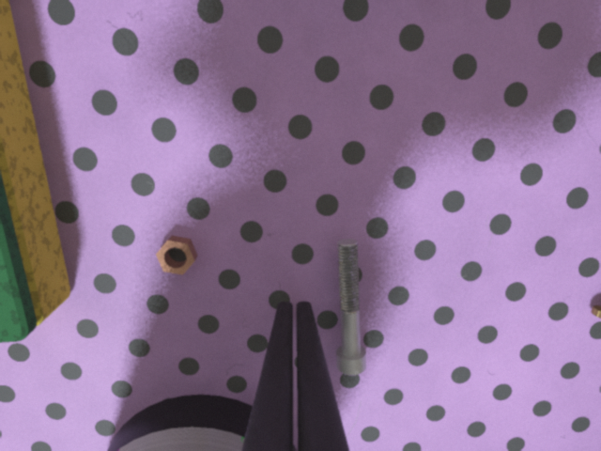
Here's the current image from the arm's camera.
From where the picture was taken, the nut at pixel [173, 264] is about 12.6 centimetres away.
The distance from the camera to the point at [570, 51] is 11.7 centimetres.
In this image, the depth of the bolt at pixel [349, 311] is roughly 12.8 centimetres.
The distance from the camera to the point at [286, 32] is 11.2 centimetres.
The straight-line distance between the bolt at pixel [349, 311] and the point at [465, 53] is 7.8 centimetres.
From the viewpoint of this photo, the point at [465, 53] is 11.6 centimetres away.
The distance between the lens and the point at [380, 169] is 12.4 centimetres.
